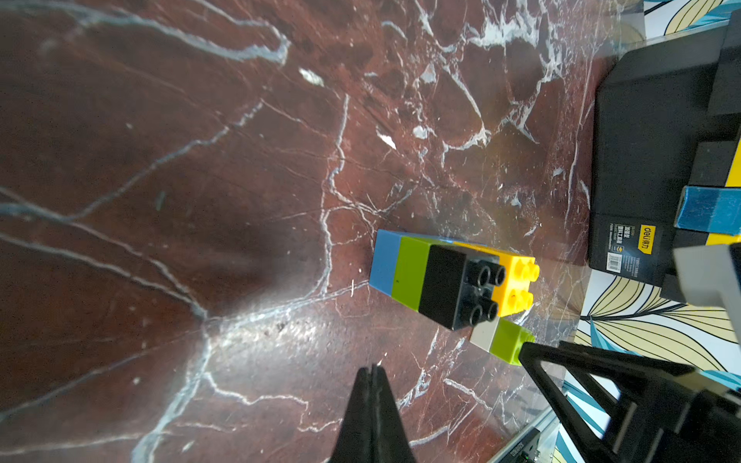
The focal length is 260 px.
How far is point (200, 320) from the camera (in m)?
0.100
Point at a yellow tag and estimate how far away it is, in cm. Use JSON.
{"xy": [647, 238], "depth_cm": 41.0}
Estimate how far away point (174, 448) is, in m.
0.102
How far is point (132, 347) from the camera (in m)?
0.088
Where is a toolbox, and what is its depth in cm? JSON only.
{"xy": [657, 132], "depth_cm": 33.6}
